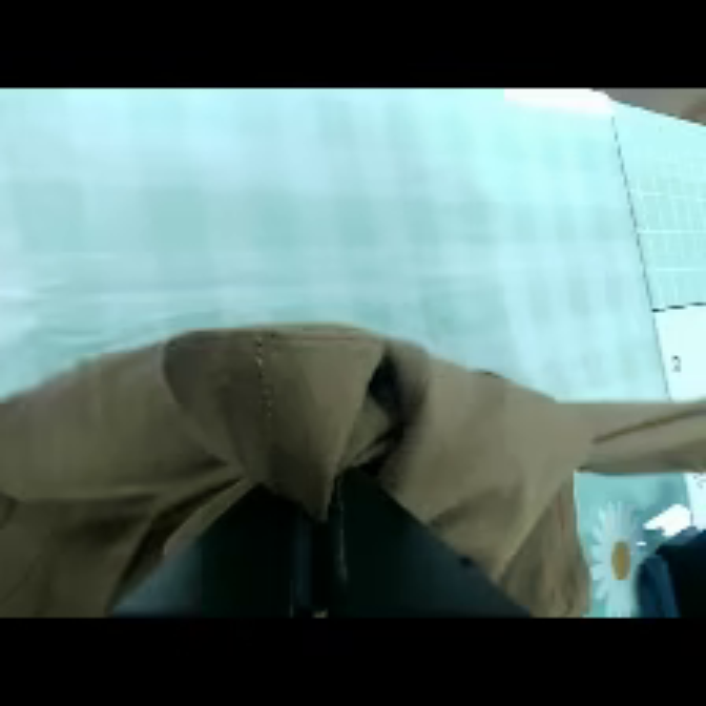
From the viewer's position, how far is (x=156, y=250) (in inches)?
17.23

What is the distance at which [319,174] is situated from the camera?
1.768ft

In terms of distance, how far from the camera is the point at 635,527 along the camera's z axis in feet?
2.49

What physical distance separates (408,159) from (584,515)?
362 millimetres

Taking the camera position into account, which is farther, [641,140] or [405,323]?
[641,140]

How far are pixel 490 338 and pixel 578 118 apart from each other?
318mm

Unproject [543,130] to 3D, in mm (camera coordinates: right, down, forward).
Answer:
(215, -235, 758)

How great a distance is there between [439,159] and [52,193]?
1.135 feet

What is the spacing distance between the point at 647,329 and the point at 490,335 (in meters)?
0.29

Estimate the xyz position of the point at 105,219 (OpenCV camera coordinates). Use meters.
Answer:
(-0.124, -0.081, 0.420)

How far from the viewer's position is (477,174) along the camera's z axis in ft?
2.19

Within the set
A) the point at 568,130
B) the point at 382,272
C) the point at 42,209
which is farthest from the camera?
the point at 568,130

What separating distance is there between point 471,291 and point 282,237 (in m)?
0.20

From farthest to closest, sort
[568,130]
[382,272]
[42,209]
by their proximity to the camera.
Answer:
[568,130] > [382,272] > [42,209]

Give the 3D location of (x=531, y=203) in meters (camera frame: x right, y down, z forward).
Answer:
(0.192, -0.154, 0.719)

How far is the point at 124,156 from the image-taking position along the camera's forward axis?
0.43 meters

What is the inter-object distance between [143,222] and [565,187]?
489 millimetres

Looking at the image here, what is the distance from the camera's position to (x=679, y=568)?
2.504ft

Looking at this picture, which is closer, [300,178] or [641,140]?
[300,178]

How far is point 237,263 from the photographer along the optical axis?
1.563 ft

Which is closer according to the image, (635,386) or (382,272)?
(382,272)

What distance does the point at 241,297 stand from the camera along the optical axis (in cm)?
47.4

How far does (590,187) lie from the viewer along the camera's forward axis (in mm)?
802
